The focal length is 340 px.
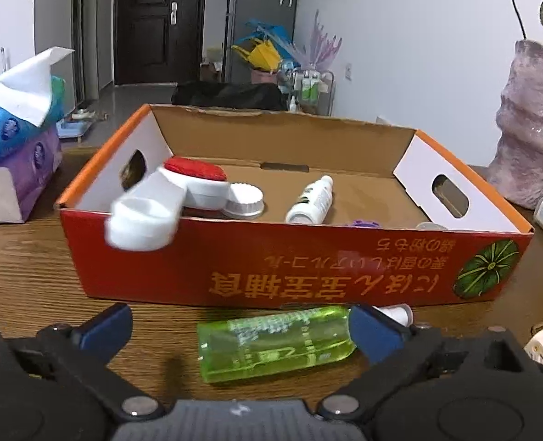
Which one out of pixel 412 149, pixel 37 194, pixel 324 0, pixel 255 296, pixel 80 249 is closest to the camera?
pixel 80 249

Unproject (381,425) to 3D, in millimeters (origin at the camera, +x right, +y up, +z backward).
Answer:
(21, -37, -53)

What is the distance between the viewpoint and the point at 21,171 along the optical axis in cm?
25.0

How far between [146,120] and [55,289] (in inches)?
7.82

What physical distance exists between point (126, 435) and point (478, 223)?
12.20 inches

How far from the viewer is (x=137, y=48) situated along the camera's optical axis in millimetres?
3810

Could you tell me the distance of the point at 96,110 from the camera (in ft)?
9.533

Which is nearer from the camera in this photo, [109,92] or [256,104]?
[256,104]

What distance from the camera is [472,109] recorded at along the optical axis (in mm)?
842

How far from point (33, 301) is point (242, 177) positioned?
250 mm

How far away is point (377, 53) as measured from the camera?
1.349 meters

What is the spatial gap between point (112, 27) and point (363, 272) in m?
4.665

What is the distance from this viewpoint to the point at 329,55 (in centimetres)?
187.1

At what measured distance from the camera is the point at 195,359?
0.179 metres

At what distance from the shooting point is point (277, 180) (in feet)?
1.248

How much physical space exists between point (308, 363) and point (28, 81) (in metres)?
0.330

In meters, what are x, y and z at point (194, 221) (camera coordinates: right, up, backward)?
(-0.038, 0.000, -0.170)

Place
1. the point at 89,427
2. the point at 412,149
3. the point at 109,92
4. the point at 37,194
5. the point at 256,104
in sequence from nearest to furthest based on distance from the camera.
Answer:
the point at 89,427
the point at 37,194
the point at 412,149
the point at 256,104
the point at 109,92

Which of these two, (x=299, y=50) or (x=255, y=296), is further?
(x=299, y=50)

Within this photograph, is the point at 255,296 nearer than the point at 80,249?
No

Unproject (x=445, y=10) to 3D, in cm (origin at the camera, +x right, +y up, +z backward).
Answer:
(58.6, 68.1, -86.9)

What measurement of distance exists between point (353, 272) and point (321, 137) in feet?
0.747

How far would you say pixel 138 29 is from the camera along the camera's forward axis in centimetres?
367.8
